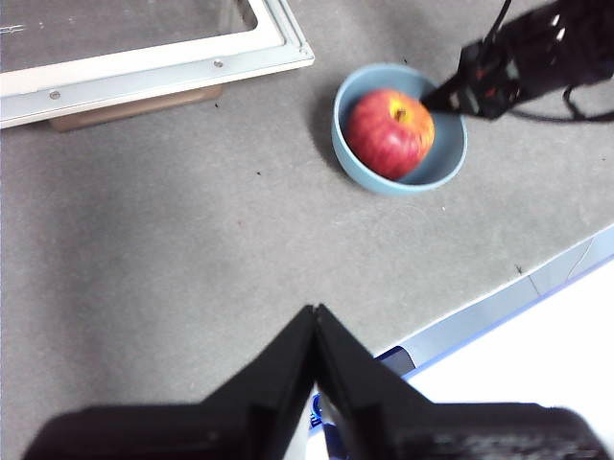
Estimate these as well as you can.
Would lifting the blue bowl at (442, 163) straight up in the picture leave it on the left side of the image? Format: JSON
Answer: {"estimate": "no"}
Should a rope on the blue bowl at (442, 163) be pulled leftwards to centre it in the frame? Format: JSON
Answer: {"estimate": "yes"}
